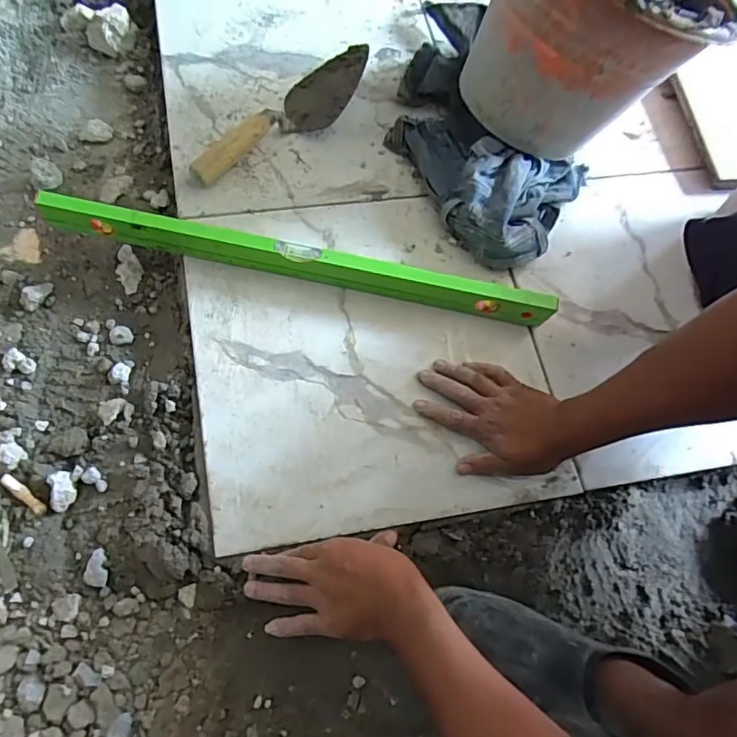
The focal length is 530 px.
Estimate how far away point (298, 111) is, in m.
0.653
